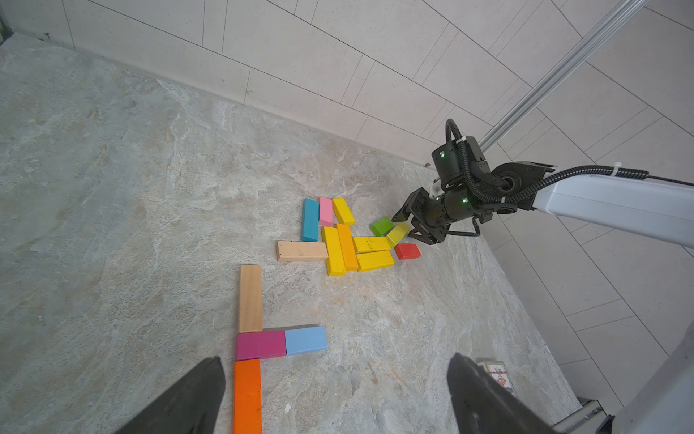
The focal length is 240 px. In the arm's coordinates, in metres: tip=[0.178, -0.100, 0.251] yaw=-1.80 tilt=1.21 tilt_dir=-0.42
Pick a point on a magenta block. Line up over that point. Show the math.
Magenta block: at (261, 344)
Going straight down, the gripper lands at: (237, 414)
Gap right in the picture ≈ 0.011 m
Gap up in the picture ≈ 0.065 m
Picture right, in the arm's axes = (cos(yaw), sin(yaw)) = (cos(-1.80), sin(-1.80)) = (-0.227, -0.974)
Picture up, in the arm's axes = (-sin(yaw), cos(yaw)) = (0.974, -0.227)
Move = gap right × picture right + gap up × picture up = 0.011 × (-0.227, -0.974) + 0.065 × (0.974, -0.227) = (0.061, -0.025) m
Goal = tip + move = (0.178, -0.100) + (0.061, -0.025) = (0.239, -0.125) m
Distance to move = √(0.061² + (-0.025)²) = 0.066 m
Lined up before the move (within 0.02 m)? 0.066 ≥ 0.02, so no
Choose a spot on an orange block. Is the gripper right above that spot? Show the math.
Orange block: at (248, 394)
Going straight down, the gripper lands at: (237, 414)
Gap right in the picture ≈ 0.008 m
Gap up in the picture ≈ 0.016 m
Picture right, in the arm's axes = (cos(yaw), sin(yaw)) = (cos(-1.80), sin(-1.80)) = (-0.227, -0.974)
Picture up, in the arm's axes = (-sin(yaw), cos(yaw)) = (0.974, -0.227)
Move = gap right × picture right + gap up × picture up = 0.008 × (-0.227, -0.974) + 0.016 × (0.974, -0.227) = (0.014, -0.011) m
Goal = tip + move = (0.178, -0.100) + (0.014, -0.011) = (0.192, -0.111) m
Distance to move = √(0.014² + (-0.011)²) = 0.018 m
Lined up (within 0.02 m)? 0.018 < 0.02, so yes
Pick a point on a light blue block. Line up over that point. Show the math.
Light blue block: at (305, 340)
Going straight down, the gripper lands at: (237, 414)
Gap right in the picture ≈ 0.067 m
Gap up in the picture ≈ 0.076 m
Picture right, in the arm's axes = (cos(yaw), sin(yaw)) = (cos(-1.80), sin(-1.80)) = (-0.227, -0.974)
Picture up, in the arm's axes = (-sin(yaw), cos(yaw)) = (0.974, -0.227)
Move = gap right × picture right + gap up × picture up = 0.067 × (-0.227, -0.974) + 0.076 × (0.974, -0.227) = (0.059, -0.083) m
Goal = tip + move = (0.178, -0.100) + (0.059, -0.083) = (0.237, -0.183) m
Distance to move = √(0.059² + (-0.083)²) = 0.102 m
Lined up before the move (within 0.02 m)? 0.102 ≥ 0.02, so no
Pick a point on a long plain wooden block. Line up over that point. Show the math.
Long plain wooden block: at (251, 299)
Going straight down, the gripper lands at: (237, 414)
Gap right in the picture ≈ -0.012 m, after correcting for the viewing angle (in raw pixels, the point is right of the landing spot)
Gap up in the picture ≈ 0.115 m
Picture right, in the arm's axes = (cos(yaw), sin(yaw)) = (cos(-1.80), sin(-1.80)) = (-0.227, -0.974)
Picture up, in the arm's axes = (-sin(yaw), cos(yaw)) = (0.974, -0.227)
Move = gap right × picture right + gap up × picture up = -0.012 × (-0.227, -0.974) + 0.115 × (0.974, -0.227) = (0.115, -0.014) m
Goal = tip + move = (0.178, -0.100) + (0.115, -0.014) = (0.293, -0.114) m
Distance to move = √(0.115² + (-0.014)²) = 0.116 m
Lined up before the move (within 0.02 m)? 0.116 ≥ 0.02, so no
